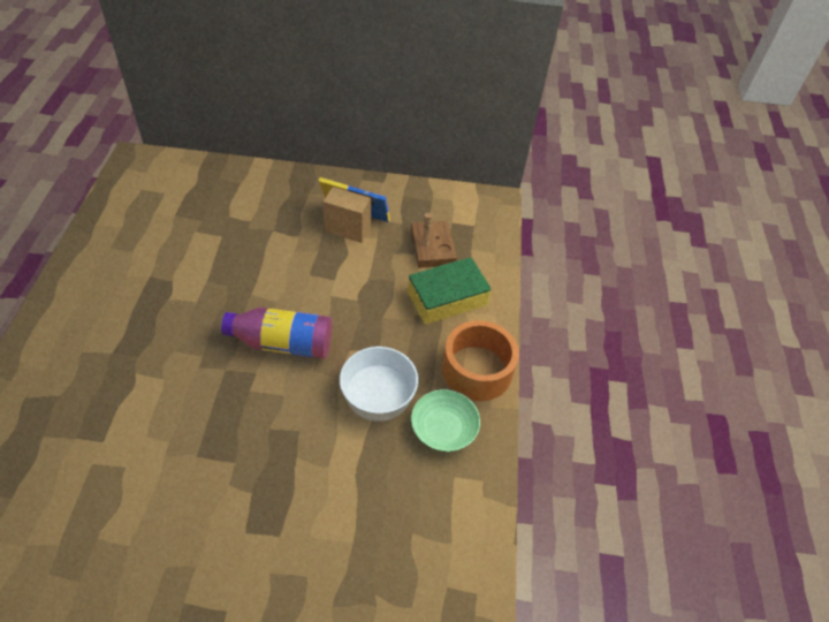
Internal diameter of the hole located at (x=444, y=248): 0.019 metres
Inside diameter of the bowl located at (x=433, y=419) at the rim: 0.081 metres
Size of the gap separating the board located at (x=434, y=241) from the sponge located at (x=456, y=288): 0.021 metres
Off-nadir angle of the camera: 38°
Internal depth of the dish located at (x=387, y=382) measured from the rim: 0.031 metres
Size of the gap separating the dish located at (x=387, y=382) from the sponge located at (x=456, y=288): 0.078 metres
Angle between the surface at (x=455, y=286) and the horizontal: 0°
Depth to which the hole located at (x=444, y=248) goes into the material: 0.004 metres
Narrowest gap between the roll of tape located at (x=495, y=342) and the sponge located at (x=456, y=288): 0.046 metres
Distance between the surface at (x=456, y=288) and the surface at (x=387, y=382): 0.164 metres
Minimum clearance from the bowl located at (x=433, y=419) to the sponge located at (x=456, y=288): 0.118 metres
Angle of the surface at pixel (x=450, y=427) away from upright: 90°
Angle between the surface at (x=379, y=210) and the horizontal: 71°
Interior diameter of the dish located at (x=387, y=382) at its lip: 0.092 metres
